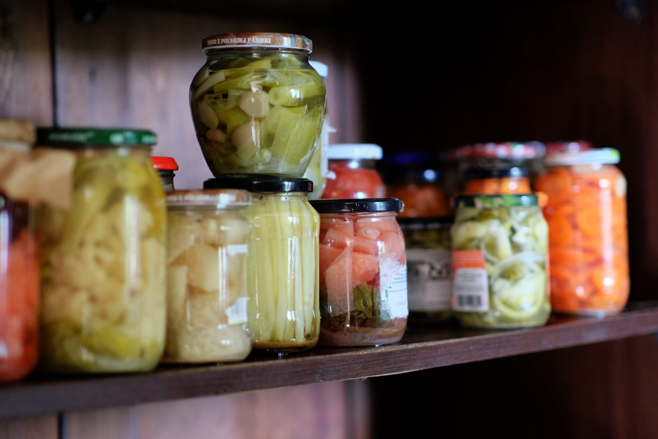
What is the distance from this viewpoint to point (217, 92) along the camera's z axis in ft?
2.36

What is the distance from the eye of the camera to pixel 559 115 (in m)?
1.25

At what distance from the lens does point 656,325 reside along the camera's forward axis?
1052mm

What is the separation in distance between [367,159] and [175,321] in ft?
1.48

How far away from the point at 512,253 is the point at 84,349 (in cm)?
58

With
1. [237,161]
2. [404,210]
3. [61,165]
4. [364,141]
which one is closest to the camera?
[61,165]

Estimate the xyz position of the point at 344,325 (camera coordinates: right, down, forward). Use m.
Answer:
(0.02, 0.12, 0.76)

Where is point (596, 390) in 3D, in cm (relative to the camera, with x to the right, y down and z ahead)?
(47, 30, 116)

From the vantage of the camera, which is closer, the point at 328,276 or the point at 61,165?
the point at 61,165

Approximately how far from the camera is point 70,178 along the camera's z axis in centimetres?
57

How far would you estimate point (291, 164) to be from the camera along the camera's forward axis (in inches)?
29.5

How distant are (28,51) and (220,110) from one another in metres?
0.49

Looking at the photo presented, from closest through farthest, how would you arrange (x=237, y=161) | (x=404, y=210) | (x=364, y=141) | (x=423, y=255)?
(x=237, y=161) < (x=423, y=255) < (x=404, y=210) < (x=364, y=141)

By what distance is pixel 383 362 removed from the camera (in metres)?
0.74

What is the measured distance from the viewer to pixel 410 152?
4.37 feet

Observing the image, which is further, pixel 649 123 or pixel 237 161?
pixel 649 123

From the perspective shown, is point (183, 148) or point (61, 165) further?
point (183, 148)

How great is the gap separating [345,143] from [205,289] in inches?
27.3

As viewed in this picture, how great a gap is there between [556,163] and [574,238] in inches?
5.1

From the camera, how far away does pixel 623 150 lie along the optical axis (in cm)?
117

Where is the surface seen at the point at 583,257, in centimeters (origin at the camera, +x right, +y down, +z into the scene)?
(40, 6, 104)

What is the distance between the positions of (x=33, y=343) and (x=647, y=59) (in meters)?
1.04

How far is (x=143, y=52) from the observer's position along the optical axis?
1.15 meters
